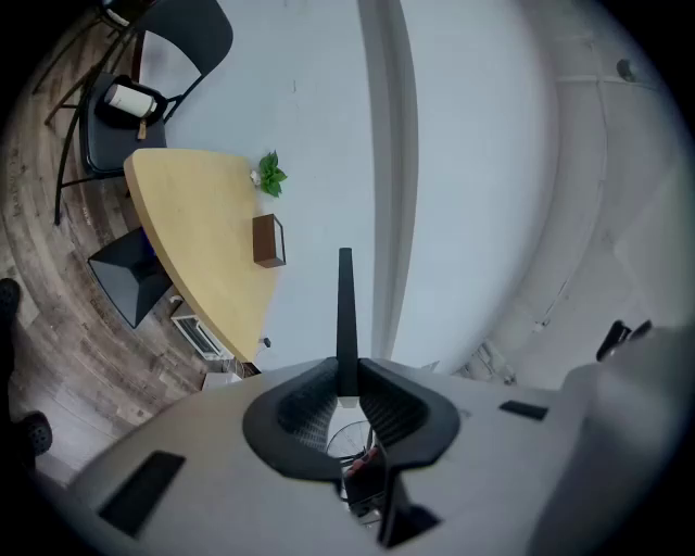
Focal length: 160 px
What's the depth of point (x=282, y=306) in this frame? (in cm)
Its depth is about 117.3 centimetres.
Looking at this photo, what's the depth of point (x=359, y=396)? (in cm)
I'd say 9.7 centimetres.
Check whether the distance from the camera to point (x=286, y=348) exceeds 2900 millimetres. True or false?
False.
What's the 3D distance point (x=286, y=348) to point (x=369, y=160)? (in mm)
Somewhere around 1628 millimetres.
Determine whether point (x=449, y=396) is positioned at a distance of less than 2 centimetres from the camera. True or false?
False.
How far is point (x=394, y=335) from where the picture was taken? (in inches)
Estimated at 54.9 inches.
